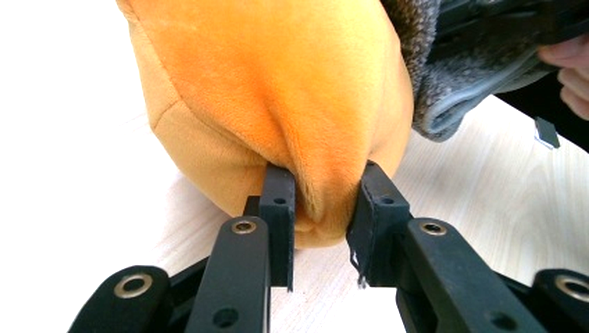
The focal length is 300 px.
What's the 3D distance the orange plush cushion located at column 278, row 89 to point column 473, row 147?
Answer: 25.5 cm
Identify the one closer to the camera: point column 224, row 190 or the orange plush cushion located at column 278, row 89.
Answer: the orange plush cushion located at column 278, row 89
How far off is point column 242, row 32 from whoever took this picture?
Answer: 7.7 cm
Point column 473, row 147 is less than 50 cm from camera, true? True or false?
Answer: true
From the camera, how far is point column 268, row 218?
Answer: 7.5 cm
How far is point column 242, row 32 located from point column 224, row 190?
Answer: 5.2 cm
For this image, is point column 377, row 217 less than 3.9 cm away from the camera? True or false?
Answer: false
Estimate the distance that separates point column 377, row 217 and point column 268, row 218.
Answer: 2.7 cm
